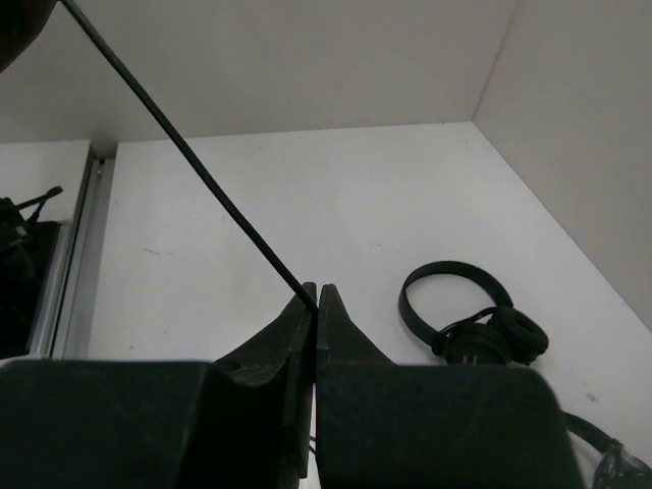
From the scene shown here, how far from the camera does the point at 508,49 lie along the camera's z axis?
0.712m

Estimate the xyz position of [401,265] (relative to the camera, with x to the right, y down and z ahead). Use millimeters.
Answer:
(94, 33, 563)

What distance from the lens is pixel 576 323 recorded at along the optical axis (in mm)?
525

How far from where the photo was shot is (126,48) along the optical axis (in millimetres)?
578

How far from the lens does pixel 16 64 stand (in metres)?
0.556

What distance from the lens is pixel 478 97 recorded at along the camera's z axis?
2.649 ft

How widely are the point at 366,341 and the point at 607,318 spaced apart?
58.0cm

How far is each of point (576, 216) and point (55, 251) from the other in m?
0.751

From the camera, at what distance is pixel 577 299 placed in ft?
1.815

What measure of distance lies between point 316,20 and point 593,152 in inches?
18.10

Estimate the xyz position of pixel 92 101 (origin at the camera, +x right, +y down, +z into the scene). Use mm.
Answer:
(-381, -220, 620)

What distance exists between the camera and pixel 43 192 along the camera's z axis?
0.578 m

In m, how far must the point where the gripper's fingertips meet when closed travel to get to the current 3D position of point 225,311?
0.367

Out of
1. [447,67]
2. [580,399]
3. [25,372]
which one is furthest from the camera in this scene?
[447,67]

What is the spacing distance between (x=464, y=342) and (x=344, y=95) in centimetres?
49.6

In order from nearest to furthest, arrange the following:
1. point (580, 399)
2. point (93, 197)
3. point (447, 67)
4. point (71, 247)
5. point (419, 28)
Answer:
1. point (580, 399)
2. point (71, 247)
3. point (93, 197)
4. point (419, 28)
5. point (447, 67)

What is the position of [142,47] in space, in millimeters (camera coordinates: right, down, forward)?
(-284, -286, 583)

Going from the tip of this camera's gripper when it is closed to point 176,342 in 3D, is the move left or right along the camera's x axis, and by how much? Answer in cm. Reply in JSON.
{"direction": "left", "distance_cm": 17.4}

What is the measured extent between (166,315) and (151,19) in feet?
1.363

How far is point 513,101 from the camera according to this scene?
2.354 feet

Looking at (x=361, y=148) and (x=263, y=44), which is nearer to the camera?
(x=263, y=44)

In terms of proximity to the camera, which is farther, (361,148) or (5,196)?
(361,148)

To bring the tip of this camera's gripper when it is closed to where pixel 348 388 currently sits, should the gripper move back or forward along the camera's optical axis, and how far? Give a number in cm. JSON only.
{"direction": "back", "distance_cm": 11.7}

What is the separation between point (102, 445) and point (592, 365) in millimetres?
581

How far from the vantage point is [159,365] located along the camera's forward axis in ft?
0.108

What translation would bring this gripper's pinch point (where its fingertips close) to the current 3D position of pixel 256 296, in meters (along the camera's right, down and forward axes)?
(-0.093, 0.051, 0.356)
